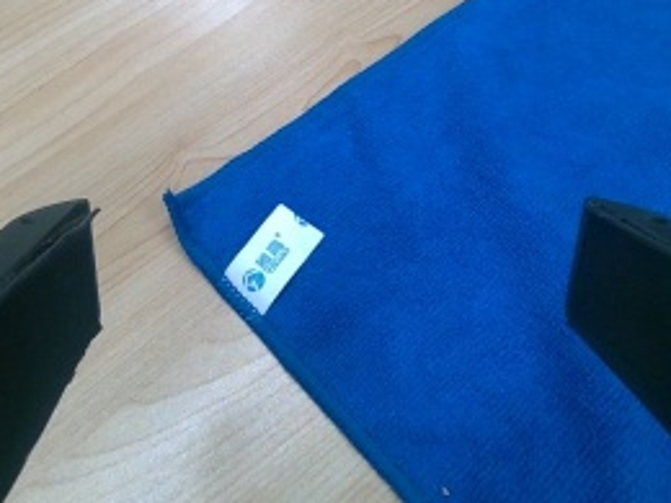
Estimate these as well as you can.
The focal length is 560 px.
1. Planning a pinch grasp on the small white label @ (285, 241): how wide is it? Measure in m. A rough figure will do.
0.02 m.
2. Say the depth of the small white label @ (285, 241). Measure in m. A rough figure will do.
0.21 m.
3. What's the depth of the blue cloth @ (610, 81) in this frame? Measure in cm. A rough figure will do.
24 cm.
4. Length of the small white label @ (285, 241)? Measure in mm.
35 mm.
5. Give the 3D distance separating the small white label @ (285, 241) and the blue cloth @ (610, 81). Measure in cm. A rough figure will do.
16 cm.
